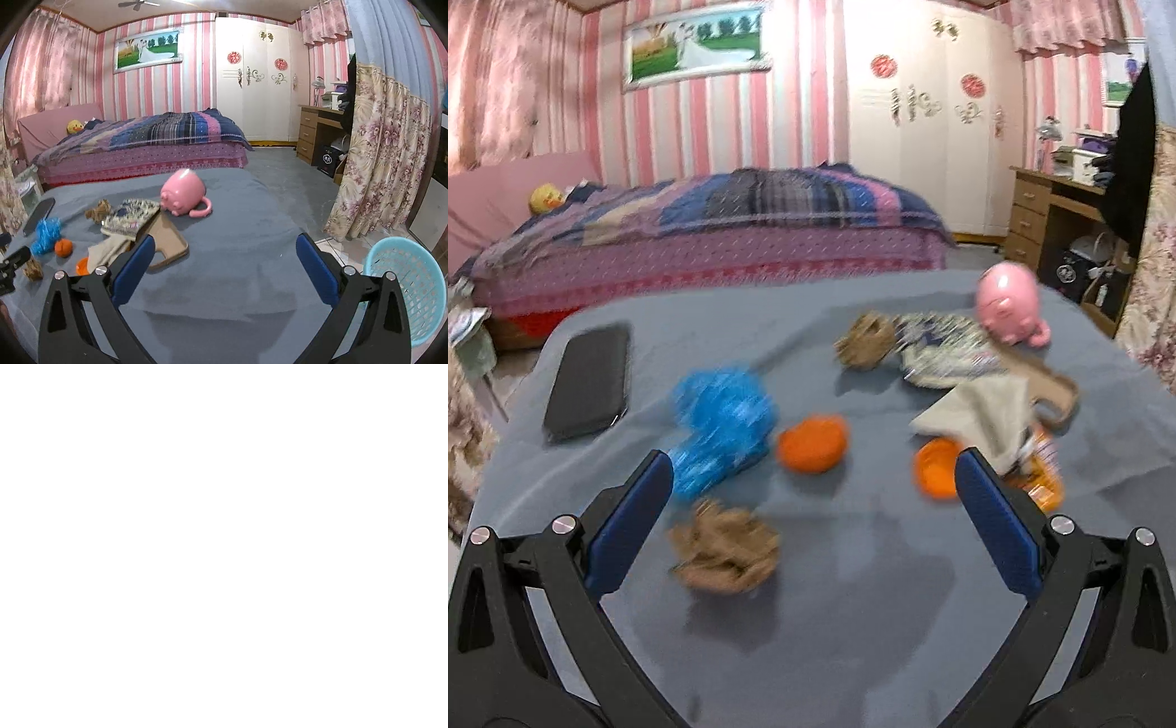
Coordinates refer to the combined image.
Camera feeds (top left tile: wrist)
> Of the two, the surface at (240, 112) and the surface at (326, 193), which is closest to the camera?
the surface at (326, 193)
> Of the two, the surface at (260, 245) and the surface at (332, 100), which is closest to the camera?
the surface at (260, 245)
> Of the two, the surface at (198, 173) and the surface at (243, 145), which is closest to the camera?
the surface at (198, 173)
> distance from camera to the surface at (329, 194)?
about 1.36 meters
